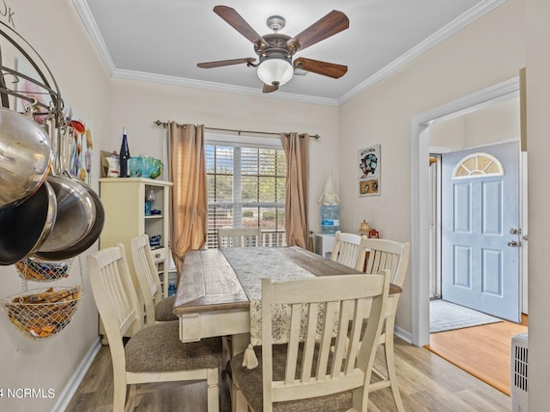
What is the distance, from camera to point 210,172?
146 inches

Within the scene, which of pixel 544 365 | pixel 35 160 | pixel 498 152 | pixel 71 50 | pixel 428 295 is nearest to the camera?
pixel 35 160

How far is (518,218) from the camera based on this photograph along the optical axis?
3.16 metres

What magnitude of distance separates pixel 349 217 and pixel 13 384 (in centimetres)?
335

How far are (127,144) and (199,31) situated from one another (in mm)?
1308

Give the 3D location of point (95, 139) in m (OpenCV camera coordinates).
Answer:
(-1.60, -0.59, 2.71)

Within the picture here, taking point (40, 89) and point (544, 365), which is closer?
point (544, 365)

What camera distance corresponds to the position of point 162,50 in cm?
284

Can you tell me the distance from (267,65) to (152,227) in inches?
81.2

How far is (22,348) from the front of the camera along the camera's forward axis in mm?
1431

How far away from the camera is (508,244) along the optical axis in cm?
321

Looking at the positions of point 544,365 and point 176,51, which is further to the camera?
point 176,51

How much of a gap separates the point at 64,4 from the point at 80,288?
6.24 ft

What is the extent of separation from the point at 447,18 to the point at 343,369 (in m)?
2.58

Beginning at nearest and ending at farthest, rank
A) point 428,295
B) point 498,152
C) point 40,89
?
point 40,89
point 428,295
point 498,152

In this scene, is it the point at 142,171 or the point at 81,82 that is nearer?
the point at 81,82

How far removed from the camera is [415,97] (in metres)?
2.81

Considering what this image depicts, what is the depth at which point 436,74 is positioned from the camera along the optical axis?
2.58 metres

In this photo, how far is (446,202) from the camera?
156 inches

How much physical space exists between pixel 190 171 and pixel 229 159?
0.56 m

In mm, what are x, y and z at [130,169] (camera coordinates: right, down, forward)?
(-1392, -353, 2925)

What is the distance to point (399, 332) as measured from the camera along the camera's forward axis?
2.96 meters

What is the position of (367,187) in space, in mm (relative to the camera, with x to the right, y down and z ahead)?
(1072, -212, 3495)
